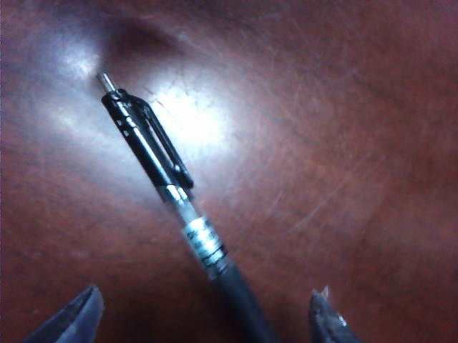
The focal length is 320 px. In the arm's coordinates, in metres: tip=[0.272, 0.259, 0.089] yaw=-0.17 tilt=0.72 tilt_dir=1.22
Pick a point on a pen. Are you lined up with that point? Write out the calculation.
Pen: at (136, 121)
Spot straight below the gripper: (197, 274)
Offset right in the image ≈ -0.027 m
Offset up in the image ≈ 0.062 m
Image right, in the arm's axes = (cos(yaw), sin(yaw)) = (cos(-0.17), sin(-0.17)) = (0.986, -0.169)
Image up, in the arm's axes = (-sin(yaw), cos(yaw)) = (0.169, 0.986)
Move = offset right × image right + offset up × image up = -0.027 × (0.986, -0.169) + 0.062 × (0.169, 0.986) = (-0.016, 0.066) m
New position = tip + move = (0.272, 0.259) + (-0.016, 0.066) = (0.256, 0.325) m
Length of the move = √((-0.016)² + 0.066²) = 0.068 m
Lined up (within 0.02 m)? 0.068 ≥ 0.02, so no
